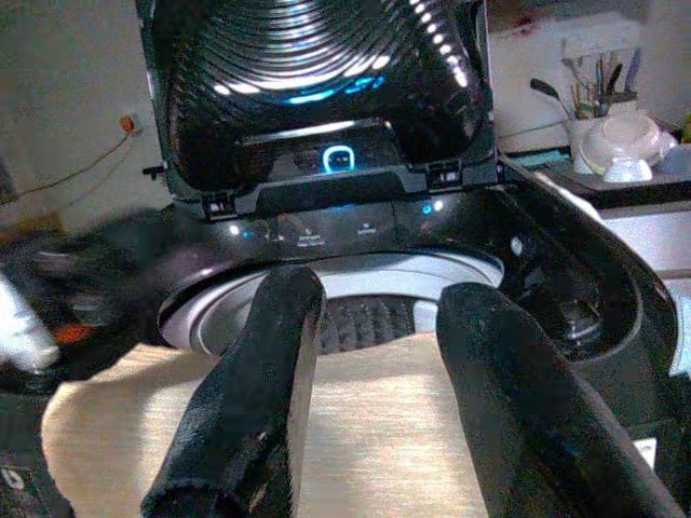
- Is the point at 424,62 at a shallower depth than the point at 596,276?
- No.
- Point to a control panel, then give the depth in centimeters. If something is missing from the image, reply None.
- 340,162, 59 centimetres
